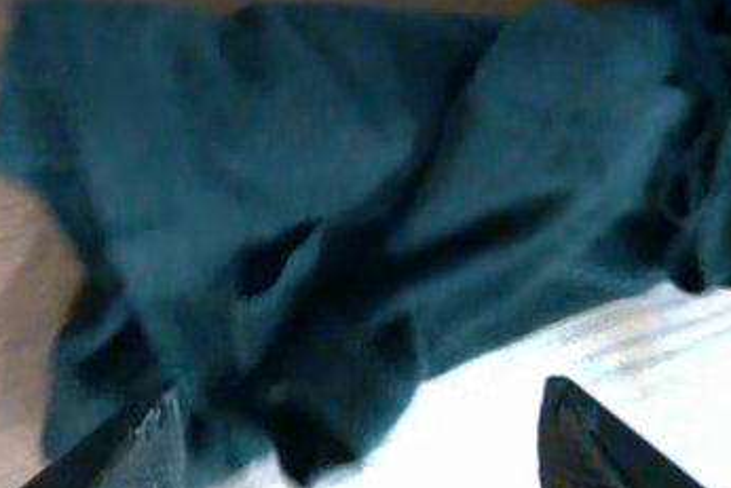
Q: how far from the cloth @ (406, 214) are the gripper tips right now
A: 0.076 meters
